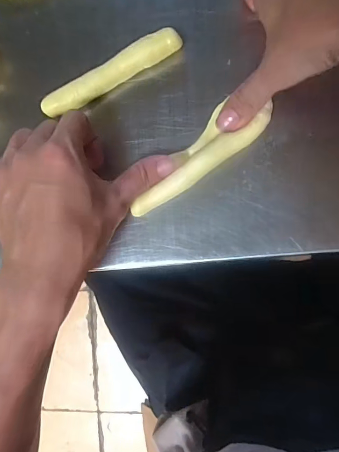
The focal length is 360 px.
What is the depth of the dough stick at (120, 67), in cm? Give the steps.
Edge pixels: (42, 111), (178, 34)
Real size ~ 11.4 cm
Size in the image = sqrt((178 - 42)**2 + (111 - 34)**2) = 156 px
Depth = focal length * real size / size in the image = 360 * 11.4 / 156 = 26.3 cm
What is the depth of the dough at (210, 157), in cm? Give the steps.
Edge pixels: (132, 214), (271, 100)
Real size ~ 12.8 cm
Size in the image = sqrt((271 - 132)**2 + (214 - 100)**2) = 180 px
Depth = focal length * real size / size in the image = 360 * 12.8 / 180 = 25.6 cm
